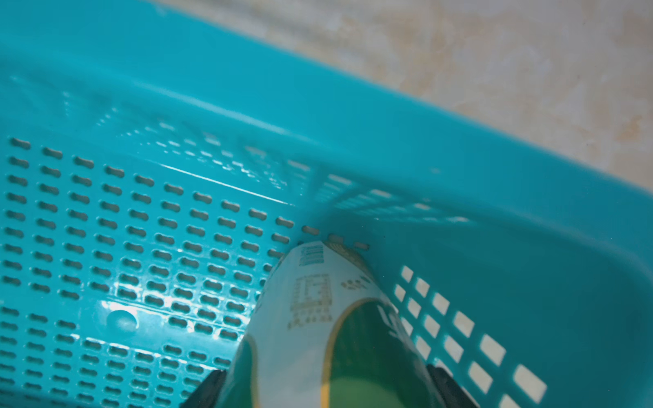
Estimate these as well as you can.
Query: Of the two, the surface at (74, 21) and the surface at (231, 330), which is closest to the camera?
[A] the surface at (231, 330)
[B] the surface at (74, 21)
Result: [B]
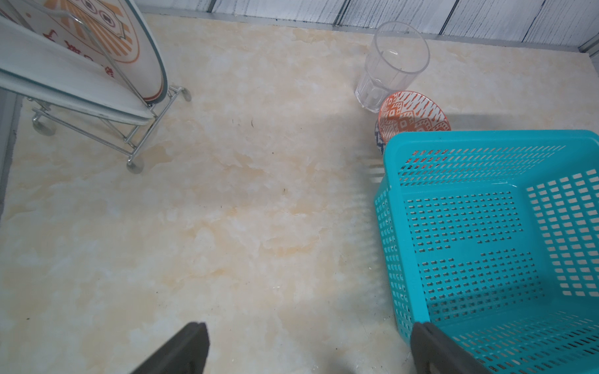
Query: Of the two, the surface at (240, 166) and the surface at (312, 36), which is closest to the camera?
[A] the surface at (312, 36)
[B] the surface at (240, 166)
Result: [B]
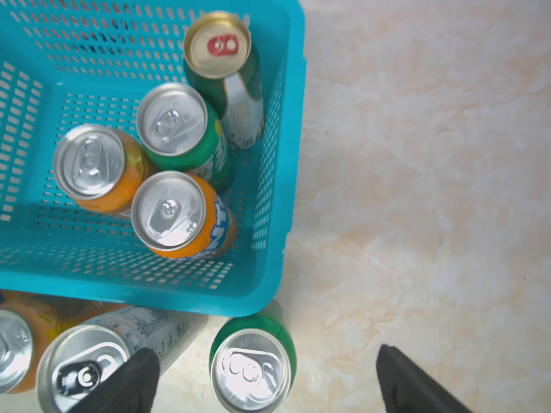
Query: Of the two, the surface at (448, 56) and the surface at (332, 341), which is closest to the camera?
[A] the surface at (448, 56)
[B] the surface at (332, 341)
Result: [B]
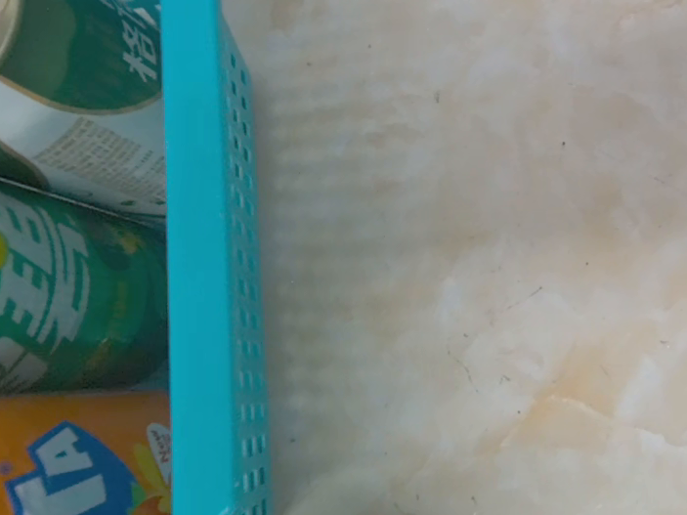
Query: Of the two, the surface at (176, 170) and the surface at (441, 378), which is closest to the camera?
[A] the surface at (176, 170)
[B] the surface at (441, 378)
Result: [A]
